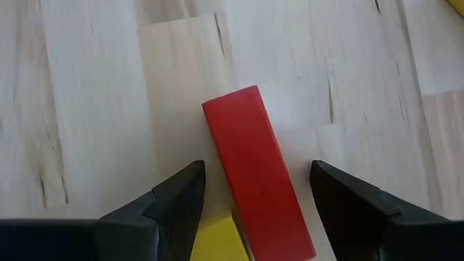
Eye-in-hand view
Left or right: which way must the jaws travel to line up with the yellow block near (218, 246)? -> Left.
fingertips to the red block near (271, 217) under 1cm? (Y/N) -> N.
